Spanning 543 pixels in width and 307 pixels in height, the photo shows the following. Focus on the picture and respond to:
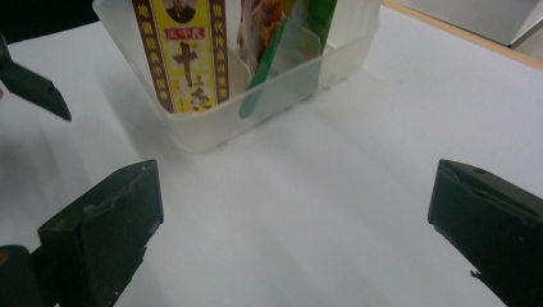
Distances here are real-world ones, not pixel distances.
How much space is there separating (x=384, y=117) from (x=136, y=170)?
240 millimetres

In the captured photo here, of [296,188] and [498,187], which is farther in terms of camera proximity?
[296,188]

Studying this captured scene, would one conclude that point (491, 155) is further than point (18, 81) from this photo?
Yes

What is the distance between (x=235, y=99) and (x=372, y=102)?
0.14m

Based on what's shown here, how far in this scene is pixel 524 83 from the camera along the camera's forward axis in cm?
28.9

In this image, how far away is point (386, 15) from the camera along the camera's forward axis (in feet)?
1.26

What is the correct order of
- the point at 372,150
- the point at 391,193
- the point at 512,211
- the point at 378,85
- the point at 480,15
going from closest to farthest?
1. the point at 512,211
2. the point at 391,193
3. the point at 372,150
4. the point at 378,85
5. the point at 480,15

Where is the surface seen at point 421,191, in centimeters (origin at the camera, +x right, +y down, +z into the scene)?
(11.7, 3.0, 21.4)

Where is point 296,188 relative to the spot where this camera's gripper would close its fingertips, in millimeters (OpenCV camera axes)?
(11, 21, 106)

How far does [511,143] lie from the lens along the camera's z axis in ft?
0.79

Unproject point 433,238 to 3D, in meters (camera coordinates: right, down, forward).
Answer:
(0.112, 0.059, 0.191)

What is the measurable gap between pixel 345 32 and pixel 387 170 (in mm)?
177

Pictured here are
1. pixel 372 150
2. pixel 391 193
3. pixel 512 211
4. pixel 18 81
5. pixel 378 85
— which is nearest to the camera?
pixel 512 211

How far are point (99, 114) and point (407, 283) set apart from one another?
0.30 meters

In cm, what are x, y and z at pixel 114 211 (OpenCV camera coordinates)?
(-3.6, 1.3, 6.3)

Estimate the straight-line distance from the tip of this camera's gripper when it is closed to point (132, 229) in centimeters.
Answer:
6.2

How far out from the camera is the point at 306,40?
0.807 ft

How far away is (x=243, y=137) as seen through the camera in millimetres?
252

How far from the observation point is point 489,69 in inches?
12.03

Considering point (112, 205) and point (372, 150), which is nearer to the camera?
point (112, 205)

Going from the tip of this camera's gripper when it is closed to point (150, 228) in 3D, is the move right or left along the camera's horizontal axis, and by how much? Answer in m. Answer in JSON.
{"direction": "left", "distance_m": 0.043}

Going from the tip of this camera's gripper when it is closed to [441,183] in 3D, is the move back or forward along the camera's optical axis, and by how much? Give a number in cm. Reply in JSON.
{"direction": "back", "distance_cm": 3.0}

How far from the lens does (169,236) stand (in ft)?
0.65

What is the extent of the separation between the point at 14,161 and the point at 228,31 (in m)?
0.24

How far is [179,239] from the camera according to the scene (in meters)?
0.20

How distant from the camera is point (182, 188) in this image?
222mm

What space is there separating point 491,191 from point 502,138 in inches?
9.12
